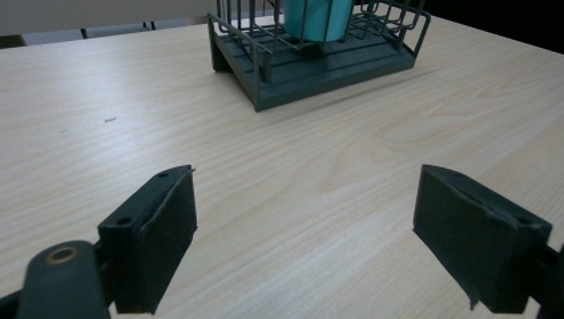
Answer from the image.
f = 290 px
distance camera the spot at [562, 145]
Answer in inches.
10.1 inches
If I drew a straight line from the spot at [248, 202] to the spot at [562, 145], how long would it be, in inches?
11.2 inches
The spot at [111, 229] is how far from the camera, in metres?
0.063 metres
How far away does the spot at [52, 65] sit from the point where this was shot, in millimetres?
300 millimetres
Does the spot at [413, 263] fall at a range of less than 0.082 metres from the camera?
no
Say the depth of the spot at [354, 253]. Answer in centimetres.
15.9 centimetres
